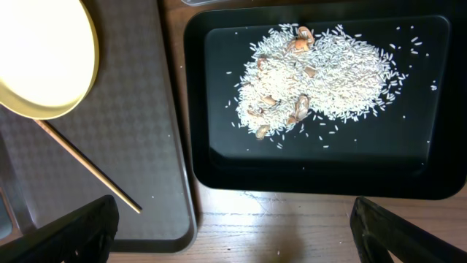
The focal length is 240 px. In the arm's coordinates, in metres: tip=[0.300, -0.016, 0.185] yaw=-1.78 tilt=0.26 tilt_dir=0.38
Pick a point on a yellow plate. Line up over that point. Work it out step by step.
Yellow plate: pixel (49, 44)
Going straight down, the gripper lands at: (256, 126)
Error right in the image ≈ -0.265 m
Error up in the image ≈ 0.098 m
Image right, in the arm's axes = (cos(yaw), sin(yaw)) = (cos(-1.78), sin(-1.78)) = (-0.208, -0.978)
Image up, in the arm's axes = (-sin(yaw), cos(yaw)) = (0.978, -0.208)
Move = error right · image right + error up · image up = -0.265 · (-0.208, -0.978) + 0.098 · (0.978, -0.208) = (0.151, 0.239) m
Goal = tip + move = (0.300, -0.016) + (0.151, 0.239) = (0.451, 0.223) m
Length of the move = √(0.151² + 0.239²) = 0.283 m
Lined up already (within 0.02 m)? 0.283 ≥ 0.02, so no
